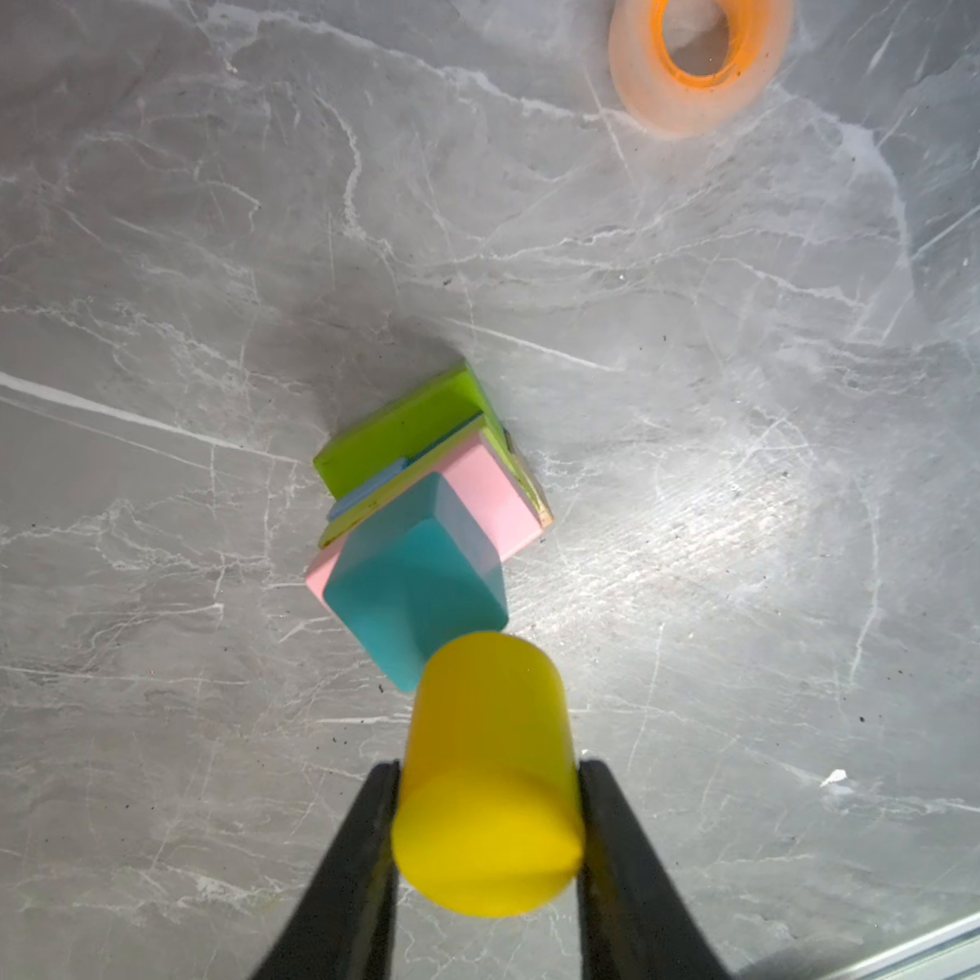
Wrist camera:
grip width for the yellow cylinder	27 millimeters.
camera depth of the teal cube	115 millimeters.
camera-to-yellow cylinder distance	80 millimeters.
